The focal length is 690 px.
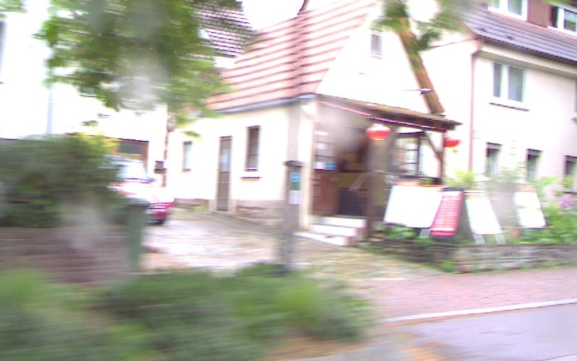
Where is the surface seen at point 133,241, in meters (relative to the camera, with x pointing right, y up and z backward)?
(-2.20, -0.83, -9.56)

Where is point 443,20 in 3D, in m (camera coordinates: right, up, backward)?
(1.47, 1.48, -7.09)

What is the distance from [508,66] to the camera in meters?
22.2

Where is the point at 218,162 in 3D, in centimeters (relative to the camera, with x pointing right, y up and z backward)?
(-199, 48, -1924)

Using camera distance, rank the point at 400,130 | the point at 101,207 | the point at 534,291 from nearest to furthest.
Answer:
the point at 101,207, the point at 534,291, the point at 400,130

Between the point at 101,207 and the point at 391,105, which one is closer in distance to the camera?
the point at 101,207

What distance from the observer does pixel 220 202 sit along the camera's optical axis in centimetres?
1901

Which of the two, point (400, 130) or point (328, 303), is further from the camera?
point (400, 130)

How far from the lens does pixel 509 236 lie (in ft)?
48.5

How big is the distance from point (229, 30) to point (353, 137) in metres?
15.7

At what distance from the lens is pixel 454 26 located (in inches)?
296

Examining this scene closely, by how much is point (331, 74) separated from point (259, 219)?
148 inches

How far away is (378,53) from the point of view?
17.7m

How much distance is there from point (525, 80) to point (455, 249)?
411 inches

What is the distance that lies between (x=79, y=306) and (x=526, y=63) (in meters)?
19.0

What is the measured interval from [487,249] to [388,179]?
2.91 meters

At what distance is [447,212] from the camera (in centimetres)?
1358

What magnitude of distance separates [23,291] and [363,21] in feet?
13.5

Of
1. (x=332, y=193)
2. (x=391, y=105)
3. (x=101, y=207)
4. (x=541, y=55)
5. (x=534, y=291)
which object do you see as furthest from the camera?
(x=541, y=55)

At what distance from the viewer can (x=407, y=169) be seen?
1600 centimetres

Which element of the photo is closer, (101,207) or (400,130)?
(101,207)

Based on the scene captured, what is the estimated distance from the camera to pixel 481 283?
11.4 metres

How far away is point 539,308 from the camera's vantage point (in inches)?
376
